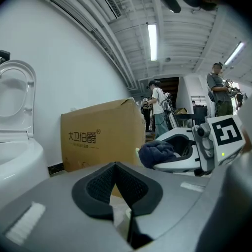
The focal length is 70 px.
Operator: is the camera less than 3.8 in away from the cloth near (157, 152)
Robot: No.
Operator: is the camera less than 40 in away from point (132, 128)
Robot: Yes.
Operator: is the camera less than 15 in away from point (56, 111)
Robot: No.
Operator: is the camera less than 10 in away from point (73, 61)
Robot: No.
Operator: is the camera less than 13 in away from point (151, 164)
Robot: Yes.
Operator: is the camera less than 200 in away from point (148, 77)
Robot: Yes.
